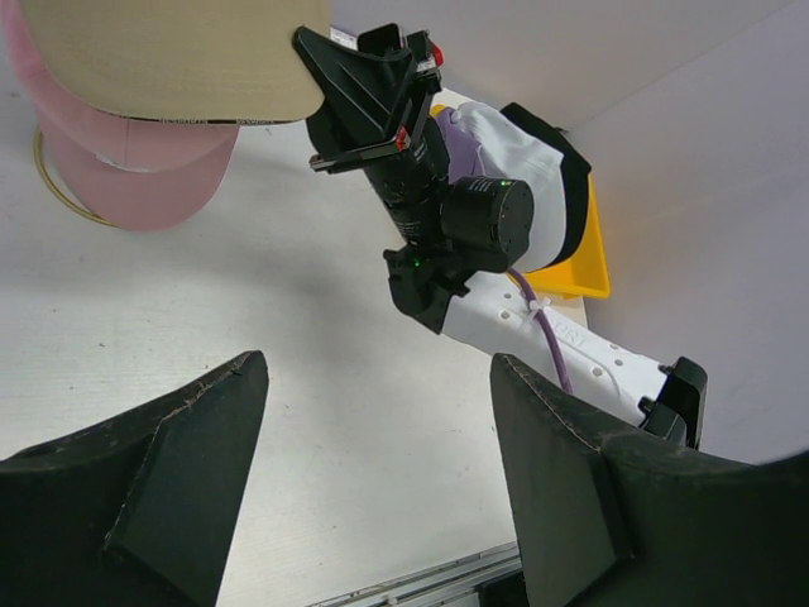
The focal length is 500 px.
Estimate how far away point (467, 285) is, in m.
0.430
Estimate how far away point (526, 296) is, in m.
0.431
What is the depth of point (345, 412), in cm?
57.1
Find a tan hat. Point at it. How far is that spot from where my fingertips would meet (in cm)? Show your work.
Where the fingertips would meet: pixel (376, 364), depth ≈ 14.9 cm
Tan hat: pixel (172, 60), depth ≈ 24.4 cm
Forward = object depth - fingertip depth = 24.4 - 14.9 = 9.5 cm
Right of the fingertips ≈ -10.5 cm
Down from the fingertips ≈ -14.0 cm
Straight-line distance = sqrt(forward^2 + right^2 + down^2) = sqrt(9.5^2 + (-10.5)^2 + (-14.0)^2) = 19.9 cm
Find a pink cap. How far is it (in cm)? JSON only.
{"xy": [114, 154], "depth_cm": 34.3}
